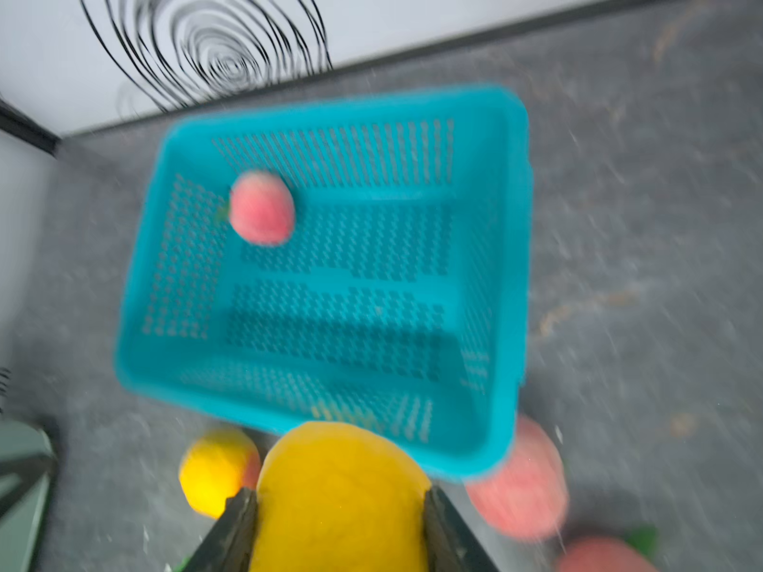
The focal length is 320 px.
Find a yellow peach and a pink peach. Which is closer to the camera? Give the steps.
Yellow peach: pixel (337, 497), depth: about 8.2 cm
Pink peach: pixel (262, 208), depth: about 33.9 cm
Depths: 8.2 < 33.9
Answer: yellow peach
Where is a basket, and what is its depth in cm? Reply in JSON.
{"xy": [337, 323], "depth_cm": 35.4}
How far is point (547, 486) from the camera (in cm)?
21.9
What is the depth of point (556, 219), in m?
0.306
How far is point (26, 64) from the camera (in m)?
0.484
